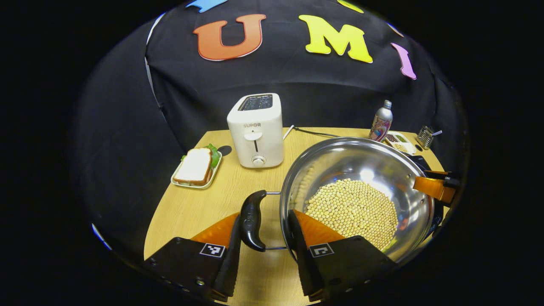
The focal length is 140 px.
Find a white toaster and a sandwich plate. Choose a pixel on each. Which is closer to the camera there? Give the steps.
White toaster: at (253, 118), depth ≈ 25.8 cm
Sandwich plate: at (214, 169), depth ≈ 34.2 cm
Compare the depths: 25.8 < 34.2
Answer: white toaster
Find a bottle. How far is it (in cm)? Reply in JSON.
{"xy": [382, 121], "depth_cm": 29.7}
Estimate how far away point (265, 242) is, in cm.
20.3
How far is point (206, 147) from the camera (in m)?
0.367
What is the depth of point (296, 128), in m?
0.489
